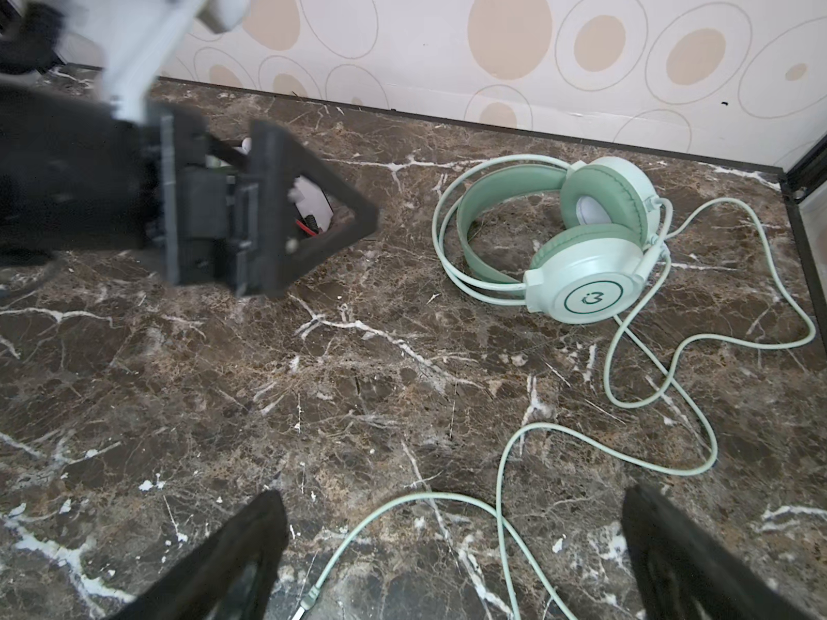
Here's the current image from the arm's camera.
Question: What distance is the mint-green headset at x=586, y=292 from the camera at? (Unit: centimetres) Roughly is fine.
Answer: approx. 31 cm

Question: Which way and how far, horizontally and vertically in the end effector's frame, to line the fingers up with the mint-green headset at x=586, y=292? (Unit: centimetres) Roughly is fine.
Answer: 12 cm to the right, 4 cm down

